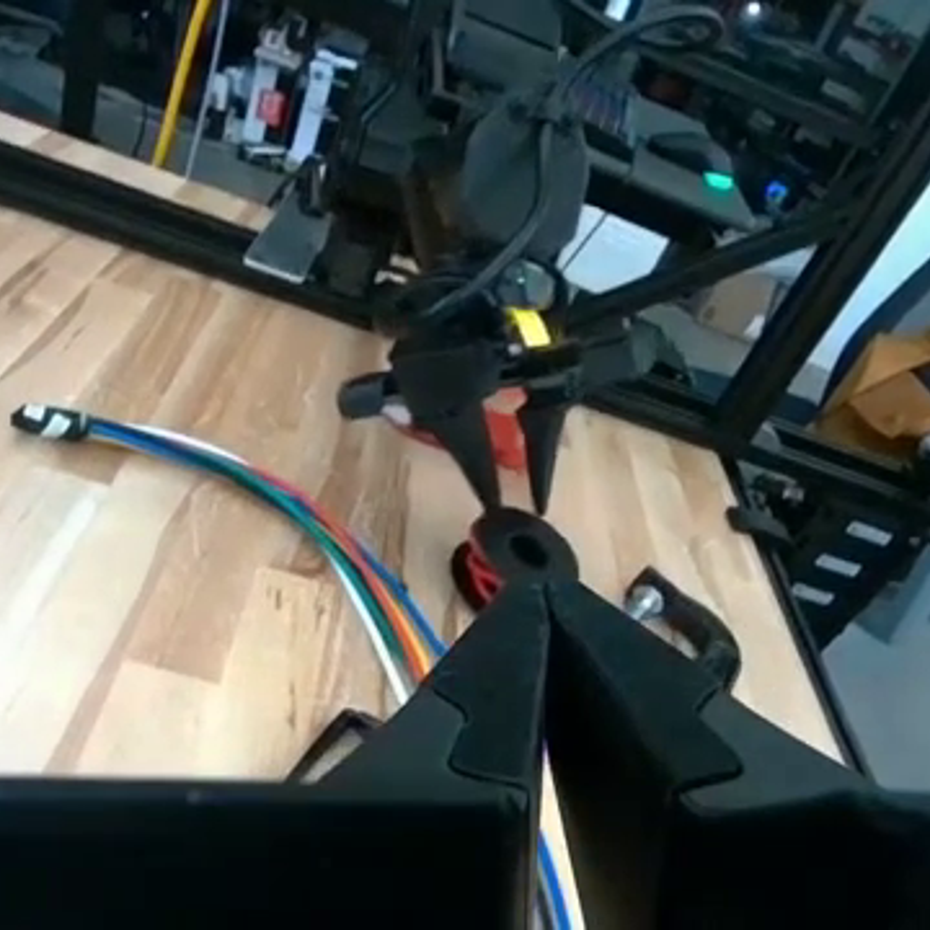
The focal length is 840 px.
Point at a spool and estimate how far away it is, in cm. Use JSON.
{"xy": [512, 554], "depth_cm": 48.7}
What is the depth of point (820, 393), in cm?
155.0
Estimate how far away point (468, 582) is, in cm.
49.1
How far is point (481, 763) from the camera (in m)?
0.06
